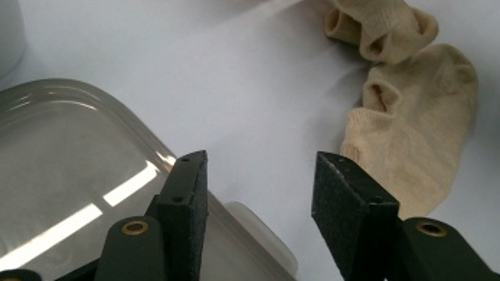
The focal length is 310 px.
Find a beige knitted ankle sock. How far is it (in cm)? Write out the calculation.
Position in the image: (395, 29)
Endpoints: (324, 31), (437, 31)
Size in the image = 437 - 324 = 113 px
Actual size: about 7.0 cm
Distance from the camera = focal length * actual size / size in the image = 310 * 7.0 / 113 = 19.2 cm
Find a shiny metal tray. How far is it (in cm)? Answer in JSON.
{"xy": [49, 164], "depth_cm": 12.5}
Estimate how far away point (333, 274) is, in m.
0.144
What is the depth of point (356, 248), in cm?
7.4
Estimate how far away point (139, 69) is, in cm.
15.7
